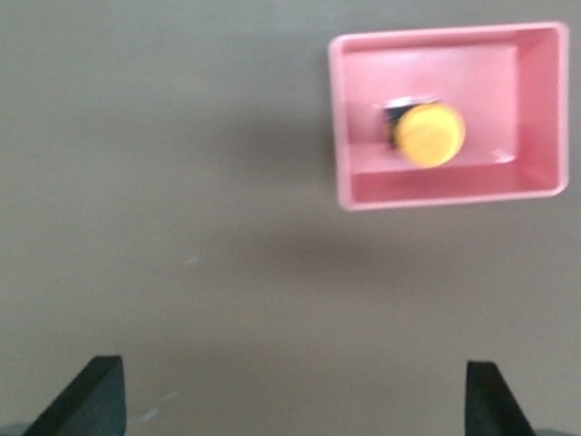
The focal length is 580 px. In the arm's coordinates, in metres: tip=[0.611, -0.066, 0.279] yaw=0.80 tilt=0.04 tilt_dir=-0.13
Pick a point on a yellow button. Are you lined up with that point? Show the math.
Yellow button: at (430, 130)
Spot straight below the gripper: (311, 188)
Gap right in the image ≈ 0.074 m
Gap up in the image ≈ 0.049 m
Image right, in the arm's axes = (cos(yaw), sin(yaw)) = (cos(0.80), sin(0.80)) = (0.697, 0.717)
Image up, in the arm's axes = (-sin(yaw), cos(yaw)) = (-0.717, 0.697)
Move = gap right × image right + gap up × image up = 0.074 × (0.697, 0.717) + 0.049 × (-0.717, 0.697) = (0.016, 0.087) m
Goal = tip + move = (0.611, -0.066) + (0.016, 0.087) = (0.627, 0.021) m
Distance to move = √(0.016² + 0.087²) = 0.088 m
Lined up (within 0.02 m)? 0.088 ≥ 0.02, so no
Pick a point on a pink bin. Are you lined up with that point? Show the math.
Pink bin: at (500, 74)
Spot straight below the gripper: (311, 188)
Gap right in the image ≈ 0.141 m
Gap up in the image ≈ 0.082 m
Image right, in the arm's axes = (cos(yaw), sin(yaw)) = (cos(0.80), sin(0.80)) = (0.697, 0.717)
Image up, in the arm's axes = (-sin(yaw), cos(yaw)) = (-0.717, 0.697)
Move = gap right × image right + gap up × image up = 0.141 × (0.697, 0.717) + 0.082 × (-0.717, 0.697) = (0.039, 0.158) m
Goal = tip + move = (0.611, -0.066) + (0.039, 0.158) = (0.650, 0.092) m
Distance to move = √(0.039² + 0.158²) = 0.163 m
Lined up (within 0.02 m)? 0.163 ≥ 0.02, so no
